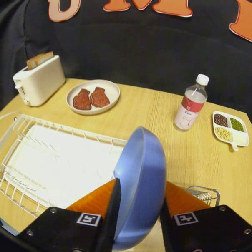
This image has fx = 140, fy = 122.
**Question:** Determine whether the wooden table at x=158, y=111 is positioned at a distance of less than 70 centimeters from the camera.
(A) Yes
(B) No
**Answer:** (A) Yes

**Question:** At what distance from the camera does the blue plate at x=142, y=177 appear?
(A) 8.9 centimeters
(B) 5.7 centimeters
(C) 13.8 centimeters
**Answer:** (A) 8.9 centimeters

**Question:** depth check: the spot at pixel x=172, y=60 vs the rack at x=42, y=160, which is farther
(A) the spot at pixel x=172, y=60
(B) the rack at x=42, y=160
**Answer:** (A) the spot at pixel x=172, y=60

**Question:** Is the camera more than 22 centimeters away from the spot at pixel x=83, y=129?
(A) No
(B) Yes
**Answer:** (B) Yes

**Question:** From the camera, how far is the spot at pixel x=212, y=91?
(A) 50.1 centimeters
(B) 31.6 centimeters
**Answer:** (A) 50.1 centimeters

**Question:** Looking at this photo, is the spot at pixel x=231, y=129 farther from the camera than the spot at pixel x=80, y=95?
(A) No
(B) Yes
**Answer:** (A) No

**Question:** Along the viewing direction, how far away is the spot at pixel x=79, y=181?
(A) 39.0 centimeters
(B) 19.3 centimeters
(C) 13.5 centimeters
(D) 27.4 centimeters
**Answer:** (D) 27.4 centimeters

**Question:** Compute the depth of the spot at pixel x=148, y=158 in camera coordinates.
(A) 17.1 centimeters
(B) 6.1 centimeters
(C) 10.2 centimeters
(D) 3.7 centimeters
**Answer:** (C) 10.2 centimeters

